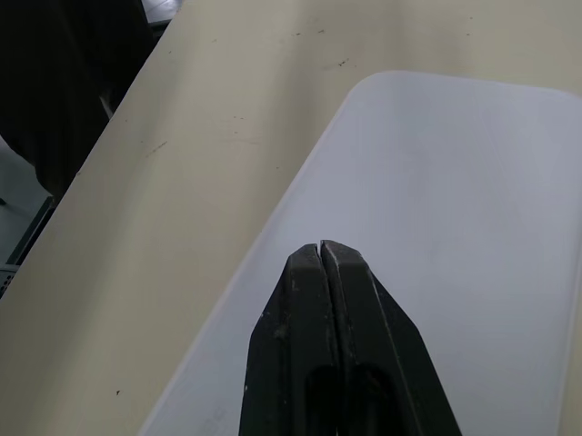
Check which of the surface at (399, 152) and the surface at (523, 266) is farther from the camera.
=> The surface at (399, 152).
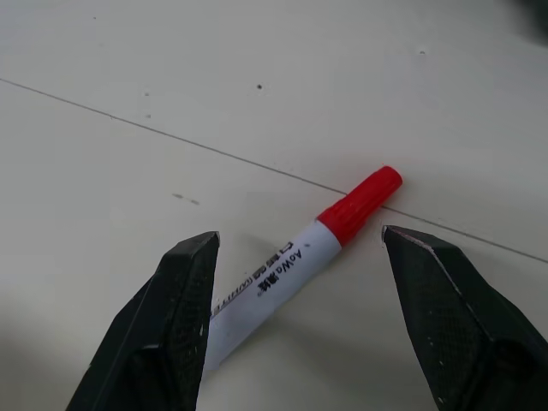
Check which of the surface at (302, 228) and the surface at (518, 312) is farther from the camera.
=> The surface at (302, 228).
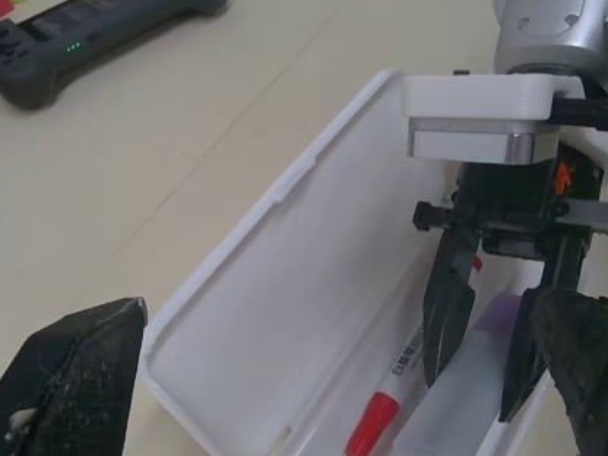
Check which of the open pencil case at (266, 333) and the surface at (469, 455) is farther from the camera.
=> The open pencil case at (266, 333).
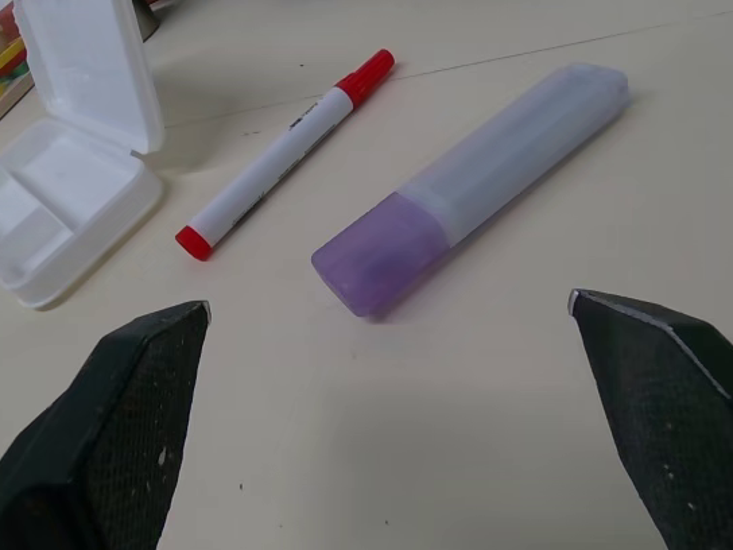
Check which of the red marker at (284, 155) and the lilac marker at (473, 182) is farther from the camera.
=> The red marker.
